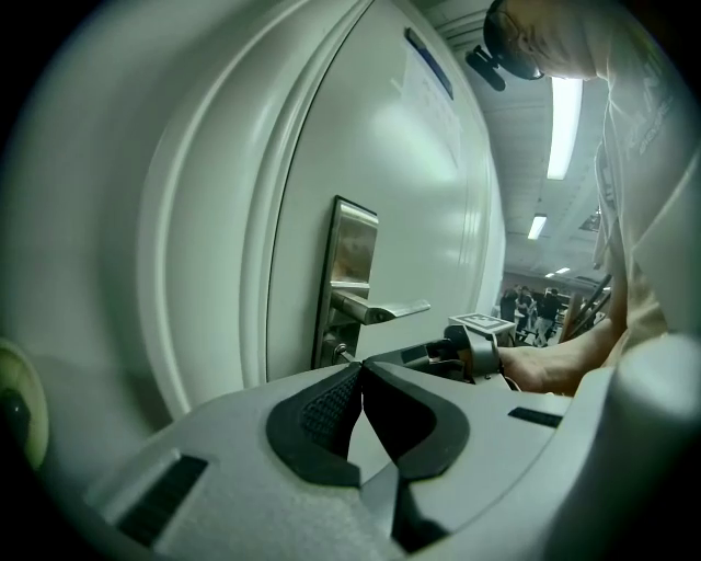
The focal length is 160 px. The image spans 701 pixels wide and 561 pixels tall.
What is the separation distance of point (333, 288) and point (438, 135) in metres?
0.465

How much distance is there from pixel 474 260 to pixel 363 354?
69.5 centimetres

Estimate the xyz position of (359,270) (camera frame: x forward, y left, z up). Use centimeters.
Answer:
(21.6, -0.8, 1.3)

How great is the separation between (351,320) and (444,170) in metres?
0.431

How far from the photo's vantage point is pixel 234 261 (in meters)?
0.122

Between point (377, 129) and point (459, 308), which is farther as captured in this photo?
point (459, 308)

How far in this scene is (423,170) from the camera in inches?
11.36

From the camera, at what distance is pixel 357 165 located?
192 mm

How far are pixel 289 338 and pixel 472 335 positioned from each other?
8.08 inches

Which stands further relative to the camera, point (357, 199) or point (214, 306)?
point (357, 199)

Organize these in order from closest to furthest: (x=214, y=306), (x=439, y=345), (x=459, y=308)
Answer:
1. (x=214, y=306)
2. (x=439, y=345)
3. (x=459, y=308)

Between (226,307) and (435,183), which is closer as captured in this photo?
(226,307)

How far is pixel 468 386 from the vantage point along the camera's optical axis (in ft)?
0.198

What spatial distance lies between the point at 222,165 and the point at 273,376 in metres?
0.219

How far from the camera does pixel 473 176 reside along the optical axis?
1.731ft

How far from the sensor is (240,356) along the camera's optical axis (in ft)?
0.453

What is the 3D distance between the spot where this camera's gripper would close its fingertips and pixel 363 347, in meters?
0.167

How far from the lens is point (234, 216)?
0.113 meters

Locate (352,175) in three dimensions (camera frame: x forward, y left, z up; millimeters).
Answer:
(190, 2, 132)

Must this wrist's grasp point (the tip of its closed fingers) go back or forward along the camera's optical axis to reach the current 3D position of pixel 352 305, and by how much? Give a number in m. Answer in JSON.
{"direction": "forward", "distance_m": 0.080}

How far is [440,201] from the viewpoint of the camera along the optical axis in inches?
14.03

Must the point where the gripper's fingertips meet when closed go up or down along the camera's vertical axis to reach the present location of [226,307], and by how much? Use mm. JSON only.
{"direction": "up", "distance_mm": 30}

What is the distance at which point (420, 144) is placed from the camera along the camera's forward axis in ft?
0.881

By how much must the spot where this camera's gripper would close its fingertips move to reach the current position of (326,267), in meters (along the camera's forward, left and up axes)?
(0.080, 0.039, 0.067)

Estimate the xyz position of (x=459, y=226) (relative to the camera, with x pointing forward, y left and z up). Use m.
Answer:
(0.464, -0.339, 0.172)

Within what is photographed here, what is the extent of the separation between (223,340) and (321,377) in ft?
0.349

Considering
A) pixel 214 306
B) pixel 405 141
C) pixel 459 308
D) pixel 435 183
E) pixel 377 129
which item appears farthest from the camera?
pixel 459 308
